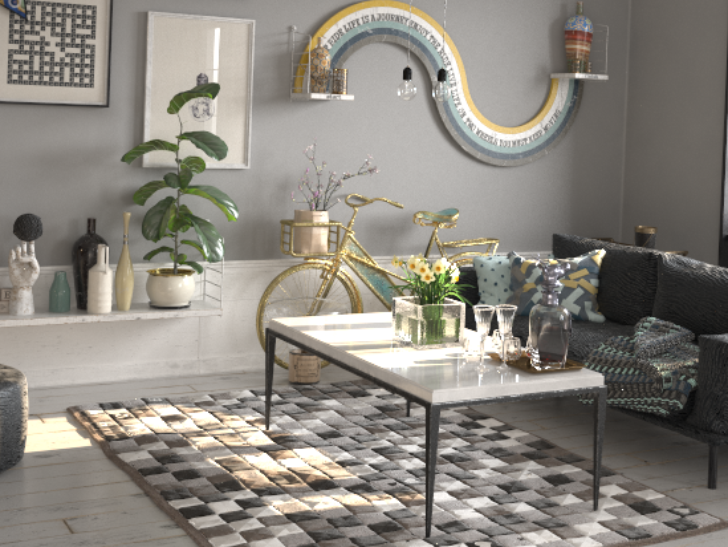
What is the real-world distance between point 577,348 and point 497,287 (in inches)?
35.9

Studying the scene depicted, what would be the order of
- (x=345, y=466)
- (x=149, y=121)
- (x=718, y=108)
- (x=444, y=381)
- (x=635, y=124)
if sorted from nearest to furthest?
1. (x=444, y=381)
2. (x=345, y=466)
3. (x=149, y=121)
4. (x=718, y=108)
5. (x=635, y=124)

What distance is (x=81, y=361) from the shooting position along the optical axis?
20.2 ft

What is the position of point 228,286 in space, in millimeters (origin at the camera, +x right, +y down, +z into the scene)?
(-723, 61, 6451)

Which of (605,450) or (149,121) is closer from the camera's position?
(605,450)

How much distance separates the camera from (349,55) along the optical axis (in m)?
6.53

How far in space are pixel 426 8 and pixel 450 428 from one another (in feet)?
8.64

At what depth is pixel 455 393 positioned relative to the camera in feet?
13.0

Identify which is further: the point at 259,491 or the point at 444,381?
the point at 259,491

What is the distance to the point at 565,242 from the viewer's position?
636 cm

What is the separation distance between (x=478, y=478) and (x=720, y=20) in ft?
11.3

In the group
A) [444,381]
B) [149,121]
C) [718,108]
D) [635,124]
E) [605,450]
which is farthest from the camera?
[635,124]

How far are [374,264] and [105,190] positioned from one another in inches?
59.3

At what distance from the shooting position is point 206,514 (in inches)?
165

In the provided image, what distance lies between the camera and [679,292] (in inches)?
214

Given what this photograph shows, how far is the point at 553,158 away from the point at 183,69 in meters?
2.44

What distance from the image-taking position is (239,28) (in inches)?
246

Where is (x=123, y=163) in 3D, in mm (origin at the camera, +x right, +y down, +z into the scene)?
(-1225, -565, 6107)

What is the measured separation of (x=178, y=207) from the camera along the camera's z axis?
238 inches

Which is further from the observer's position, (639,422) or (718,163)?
(718,163)

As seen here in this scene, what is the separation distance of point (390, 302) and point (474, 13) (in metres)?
1.79

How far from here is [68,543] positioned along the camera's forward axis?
396 cm

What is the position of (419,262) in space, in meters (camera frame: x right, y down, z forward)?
(0.23, -0.05, 4.82)
